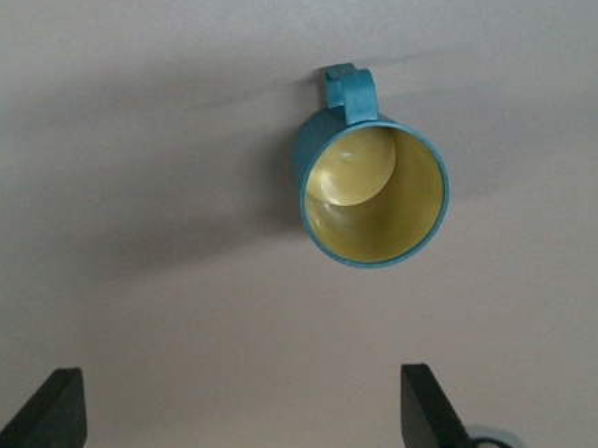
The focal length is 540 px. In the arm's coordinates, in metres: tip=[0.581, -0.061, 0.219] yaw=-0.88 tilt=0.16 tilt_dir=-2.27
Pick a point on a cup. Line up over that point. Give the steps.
Cup: at (370, 178)
Going straight down, the gripper lands at: (252, 177)
Error right in the image ≈ 0.084 m
Error up in the image ≈ -0.002 m
Image right, in the arm's axes = (cos(yaw), sin(yaw)) = (cos(-0.88), sin(-0.88)) = (0.637, -0.771)
Image up, in the arm's axes = (-sin(yaw), cos(yaw)) = (0.771, 0.637)
Move = error right × image right + error up × image up = 0.084 × (0.637, -0.771) + (-0.002) × (0.771, 0.637) = (0.052, -0.066) m
New position = tip + move = (0.581, -0.061) + (0.052, -0.066) = (0.633, -0.127) m
Length of the move = √(0.052² + (-0.066)²) = 0.084 m
Lined up before the move (within 0.02 m)? 0.084 ≥ 0.02, so no
